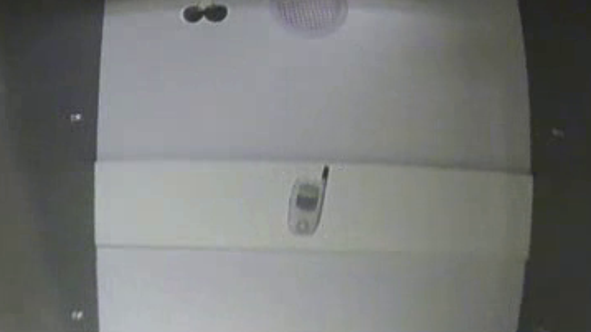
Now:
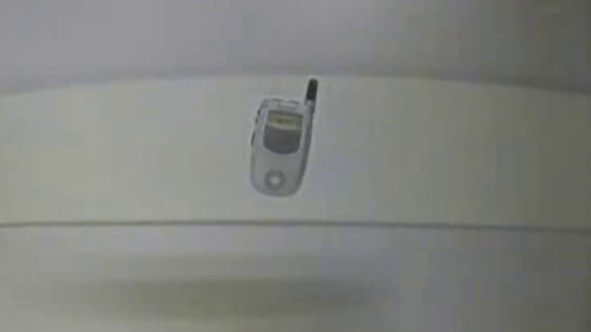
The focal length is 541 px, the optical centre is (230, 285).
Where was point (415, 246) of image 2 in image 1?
[386, 267]
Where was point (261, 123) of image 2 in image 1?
[294, 192]
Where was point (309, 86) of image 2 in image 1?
[324, 170]
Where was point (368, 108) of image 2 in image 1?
[362, 184]
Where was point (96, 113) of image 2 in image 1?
[192, 179]
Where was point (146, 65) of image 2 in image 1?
[225, 150]
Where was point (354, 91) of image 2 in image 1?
[353, 173]
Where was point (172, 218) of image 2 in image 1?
[238, 247]
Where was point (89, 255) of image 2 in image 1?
[183, 268]
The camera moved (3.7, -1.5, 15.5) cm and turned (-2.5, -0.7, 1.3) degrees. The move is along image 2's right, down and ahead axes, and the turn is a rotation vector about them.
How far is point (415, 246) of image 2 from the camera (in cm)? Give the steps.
In image 1: (386, 267)
Lens distortion: too large to triangulate
Depth by eye ≈ 23.5 cm
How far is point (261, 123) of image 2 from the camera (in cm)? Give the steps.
In image 1: (294, 192)
Lens distortion: too large to triangulate
Depth by eye ≈ 23.0 cm
